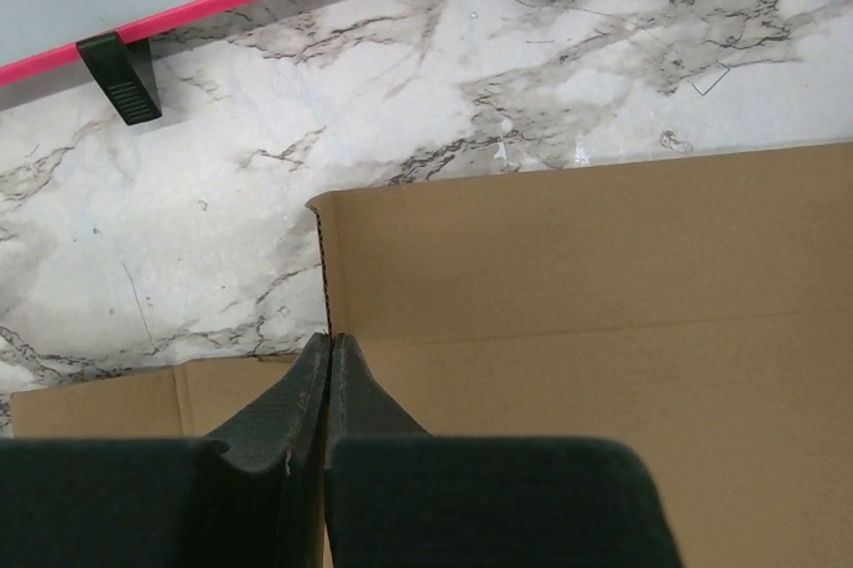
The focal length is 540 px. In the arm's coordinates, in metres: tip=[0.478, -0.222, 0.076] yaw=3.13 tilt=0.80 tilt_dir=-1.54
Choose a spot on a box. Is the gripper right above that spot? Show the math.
Box: pixel (634, 302)
Going straight down, the gripper lands at: (345, 319)
Offset right in the image: about 0.105 m
Offset up in the image: about 0.006 m
Image right, in the arm's axes = (cos(yaw), sin(yaw)) = (cos(3.13), sin(3.13)) = (-1.000, 0.012)
Image up, in the arm's axes = (-sin(yaw), cos(yaw)) = (-0.012, -1.000)
Move = offset right * image right + offset up * image up = 0.105 * (-1.000, 0.012) + 0.006 * (-0.012, -1.000) = (-0.105, -0.005) m
Goal = tip + move = (0.478, -0.222) + (-0.105, -0.005) = (0.373, -0.227) m
Length of the move = sqrt((-0.105)^2 + (-0.005)^2) = 0.105 m
Lined up (within 0.02 m)? 0.105 >= 0.02, so no
